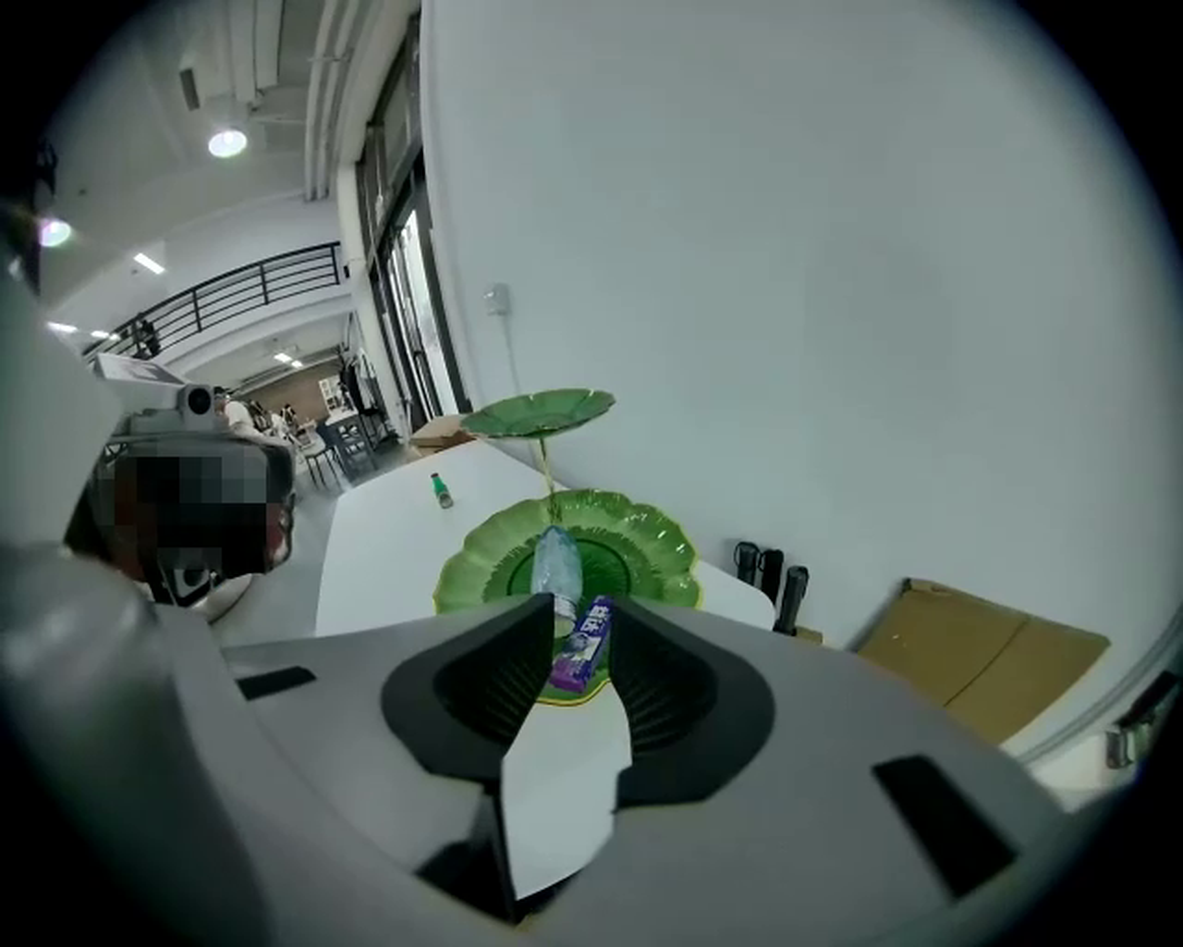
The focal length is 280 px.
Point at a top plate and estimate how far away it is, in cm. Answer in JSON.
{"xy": [544, 413], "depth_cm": 35.3}
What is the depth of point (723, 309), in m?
0.398
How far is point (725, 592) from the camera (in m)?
0.387
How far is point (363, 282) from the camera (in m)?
3.105
